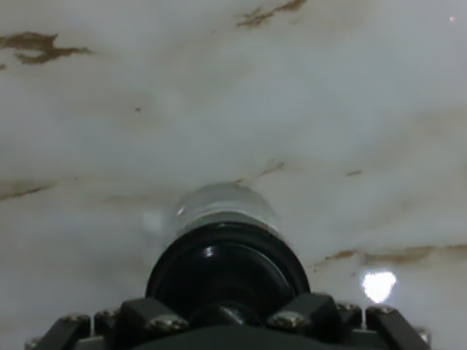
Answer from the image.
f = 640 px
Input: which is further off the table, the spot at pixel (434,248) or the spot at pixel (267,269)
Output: The spot at pixel (267,269)
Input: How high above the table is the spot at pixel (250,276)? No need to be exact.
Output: ~151mm
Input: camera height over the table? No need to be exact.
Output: ~358mm
